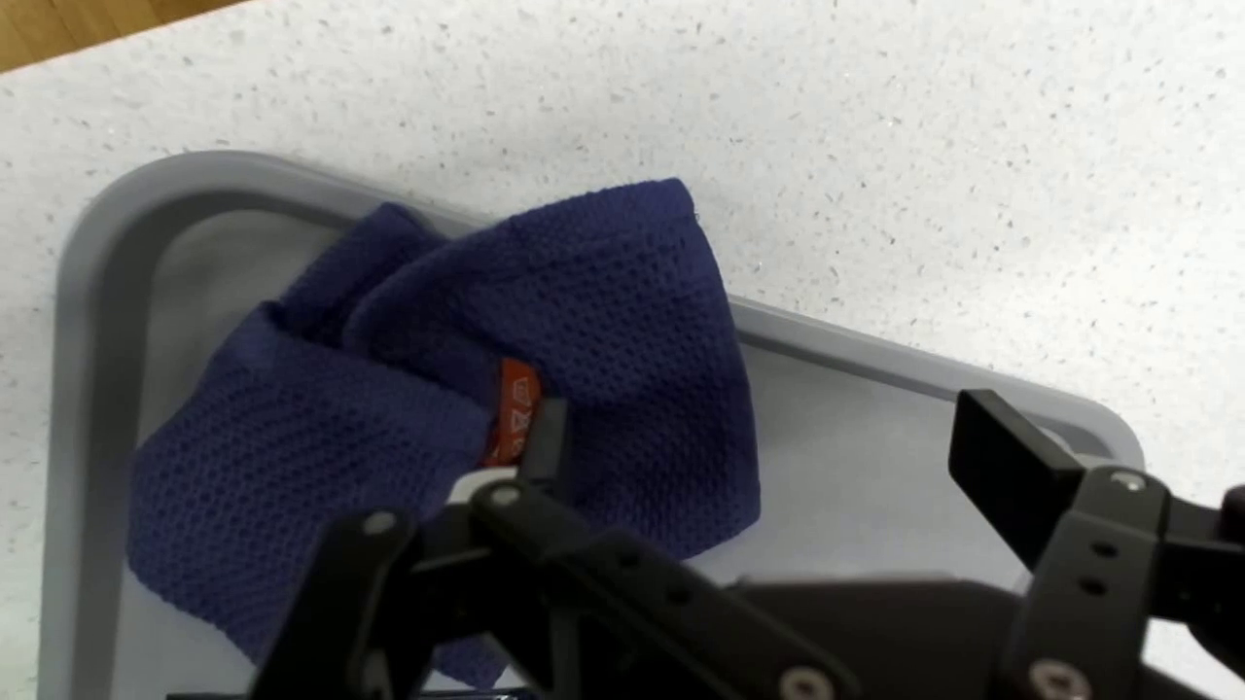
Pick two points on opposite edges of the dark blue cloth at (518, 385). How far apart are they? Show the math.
Physical size ≈ 18.7 cm
Edge pixels: (134, 477), (733, 334)
Size in pixels = √((733 - 134)² + (477 - 334)²) = 616 px
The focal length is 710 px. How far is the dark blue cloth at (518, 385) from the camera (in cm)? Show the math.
Depth = focal length × physical size / size in pixels = 710 × 18.7 / 616 = 21.6 cm
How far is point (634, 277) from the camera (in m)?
0.215
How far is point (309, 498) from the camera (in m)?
0.209
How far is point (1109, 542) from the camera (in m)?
0.092
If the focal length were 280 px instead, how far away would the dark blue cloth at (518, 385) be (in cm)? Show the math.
Depth = focal length × physical size / size in pixels = 280 × 18.7 / 616 = 8.5 cm
